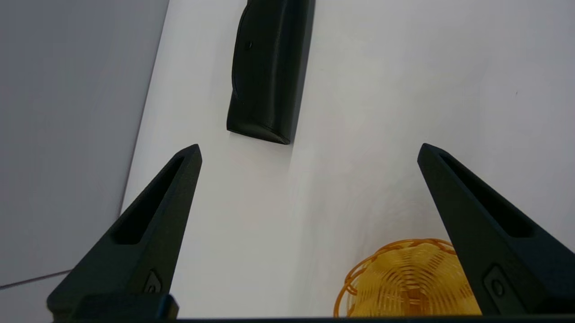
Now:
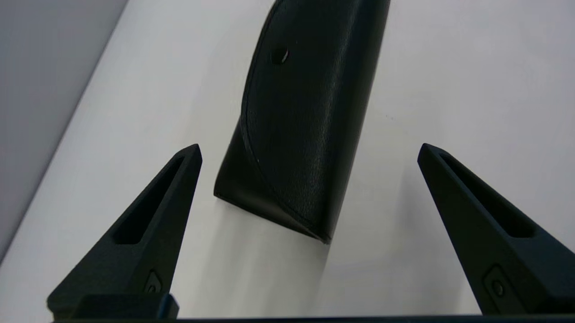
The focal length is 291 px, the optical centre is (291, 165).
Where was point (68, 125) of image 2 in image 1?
[142, 106]
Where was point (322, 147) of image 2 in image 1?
[273, 90]
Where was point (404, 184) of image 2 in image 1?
[331, 106]
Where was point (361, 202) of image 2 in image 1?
[308, 121]
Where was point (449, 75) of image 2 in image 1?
[356, 35]
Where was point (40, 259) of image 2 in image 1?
[142, 180]
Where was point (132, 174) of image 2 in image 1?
[181, 127]
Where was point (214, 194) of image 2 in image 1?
[227, 129]
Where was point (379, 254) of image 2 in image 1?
[320, 148]
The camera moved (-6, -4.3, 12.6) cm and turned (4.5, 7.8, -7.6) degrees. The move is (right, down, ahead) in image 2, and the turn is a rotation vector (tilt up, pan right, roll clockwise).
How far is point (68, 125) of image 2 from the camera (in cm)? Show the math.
Match in image 1: (142, 106)
Lens distortion: small
Corrected for the turn = (142, 106) rotated by (-4.5, -7.8, 7.6) degrees = (100, 103)
Shift in x = 100 - 68 = 32 px
Pixels from centre = 100 - 291 = -191 px
Depth = (focal length × move right - pixels from centre × move ahead) / shift = (291 × (-6) - (-191) × 12.6) / 32 = (-1746 - (-2406.6)) / 32 = 660.6 / 32 = 20.6 cm
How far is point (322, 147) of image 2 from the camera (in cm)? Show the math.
Match in image 1: (273, 90)
Lens distortion: small
Corrected for the turn = (273, 90) rotated by (-4.5, -7.8, 7.6) degrees = (242, 109)
Shift in x = 242 - 322 = -80 px
Pixels from centre = 242 - 291 = -49 px
Depth = (focal length × move right - pixels from centre × move ahead) / shift = (291 × (-6) - (-49) × 12.6) / (-80) = (-1746 - (-617.4)) / (-80) = -1128.6 / (-80) = 14.1 cm
